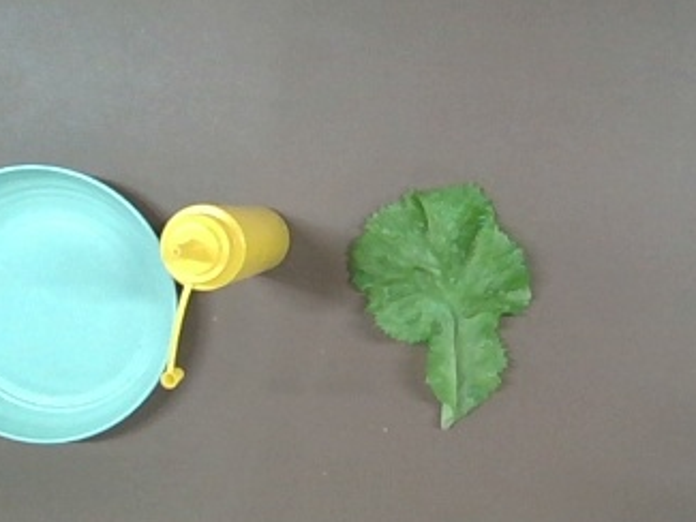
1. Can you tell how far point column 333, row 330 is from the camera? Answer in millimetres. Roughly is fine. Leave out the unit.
604
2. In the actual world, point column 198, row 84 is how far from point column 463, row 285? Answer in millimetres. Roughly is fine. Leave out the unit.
236
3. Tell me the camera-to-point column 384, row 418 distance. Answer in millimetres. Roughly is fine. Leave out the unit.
604
